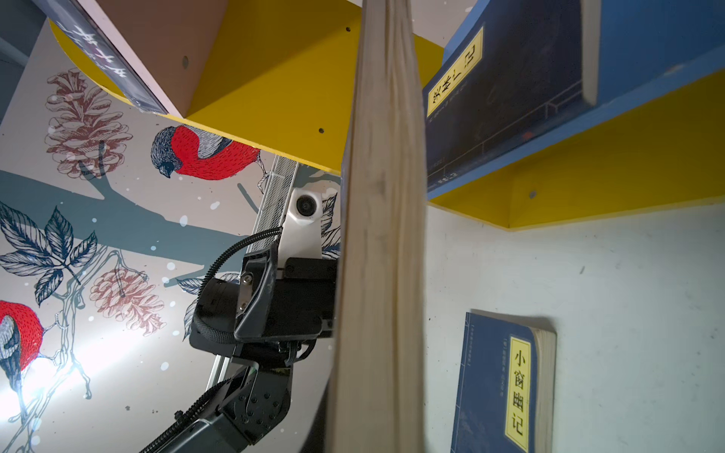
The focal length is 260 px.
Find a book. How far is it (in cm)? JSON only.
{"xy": [504, 400], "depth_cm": 27.3}
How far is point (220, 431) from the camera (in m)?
0.267
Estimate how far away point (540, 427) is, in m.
0.234
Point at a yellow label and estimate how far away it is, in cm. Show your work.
Position in the image: (472, 54)
Edge pixels: (427, 109), (483, 41)
Size in pixels = √((483 - 427)² + (109 - 41)²) = 88 px
Actual size ≈ 8.4 cm
Depth = focal length × actual size / size in pixels = 260 × 8.4 / 88 = 24.8 cm
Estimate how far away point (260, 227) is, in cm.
62.3
